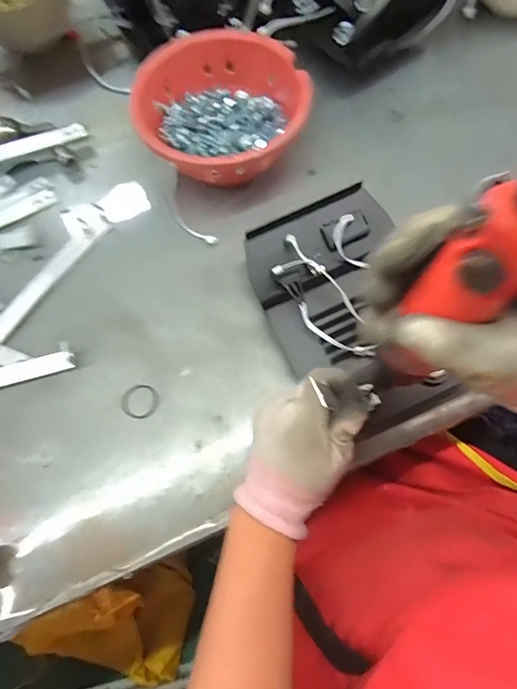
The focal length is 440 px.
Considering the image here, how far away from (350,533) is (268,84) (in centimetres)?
49.6

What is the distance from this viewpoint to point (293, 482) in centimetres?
31.5

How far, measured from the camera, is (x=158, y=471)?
0.377 m

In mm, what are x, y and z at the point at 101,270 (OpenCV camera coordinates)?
(-159, -75, 445)

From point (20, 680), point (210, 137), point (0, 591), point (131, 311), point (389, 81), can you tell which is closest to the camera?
point (0, 591)

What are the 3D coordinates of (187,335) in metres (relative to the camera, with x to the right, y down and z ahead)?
(-0.068, -0.009, 0.420)

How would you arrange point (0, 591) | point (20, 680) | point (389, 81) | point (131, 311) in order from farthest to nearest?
point (20, 680) → point (389, 81) → point (131, 311) → point (0, 591)

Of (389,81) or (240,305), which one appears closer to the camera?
(240,305)

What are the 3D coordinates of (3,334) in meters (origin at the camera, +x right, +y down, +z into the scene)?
(-0.247, -0.009, 0.424)

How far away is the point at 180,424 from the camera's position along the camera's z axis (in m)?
0.396

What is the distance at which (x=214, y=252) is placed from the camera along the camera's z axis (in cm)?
44.6

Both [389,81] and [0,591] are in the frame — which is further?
[389,81]

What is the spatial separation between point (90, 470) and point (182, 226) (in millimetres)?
258

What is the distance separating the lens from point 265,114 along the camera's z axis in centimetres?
48.4

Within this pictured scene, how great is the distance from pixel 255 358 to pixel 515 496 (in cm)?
29.3

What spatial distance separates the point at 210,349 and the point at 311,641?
0.909ft

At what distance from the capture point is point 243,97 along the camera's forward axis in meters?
0.496

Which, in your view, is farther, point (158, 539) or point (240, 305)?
point (240, 305)

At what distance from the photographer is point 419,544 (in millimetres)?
413

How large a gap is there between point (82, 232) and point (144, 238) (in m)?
0.070

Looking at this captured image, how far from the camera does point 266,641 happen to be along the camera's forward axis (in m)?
0.289

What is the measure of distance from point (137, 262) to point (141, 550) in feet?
0.875

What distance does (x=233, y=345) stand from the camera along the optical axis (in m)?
0.415
